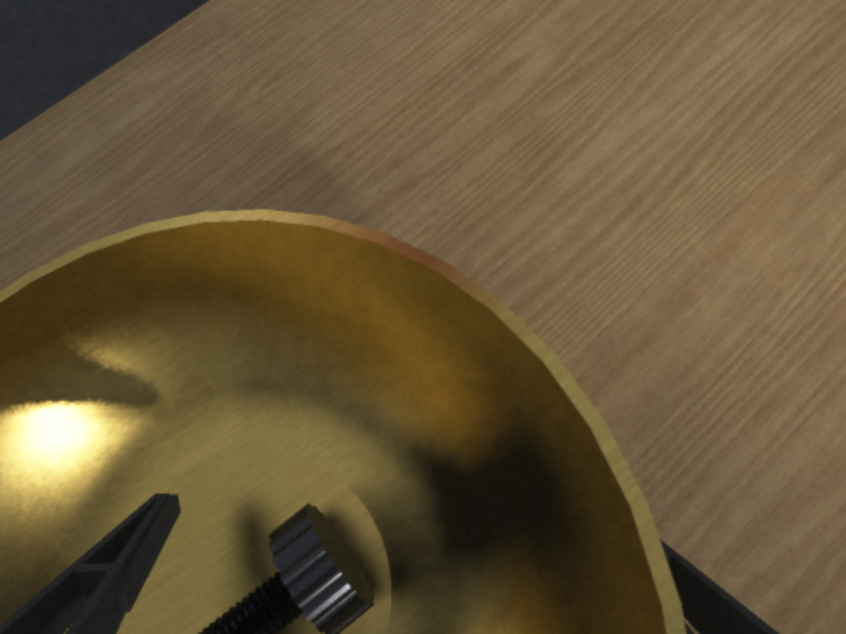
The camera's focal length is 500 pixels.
Centering the tool tip on the bolt at pixel <254, 620> calls for a sideways translation of 29 mm to the left.
The bowl at pixel <251, 431> is located 49 mm from the end effector's fingertips.
In the gripper's forward direction, the gap from the tips to the spot at <157, 229> measures 23 mm.
Straight-line range from the fingertips to the spot at <141, 372>: 78 mm.
The side-to-side move that centers the gripper on the spot at <157, 229> is 53 mm to the left.
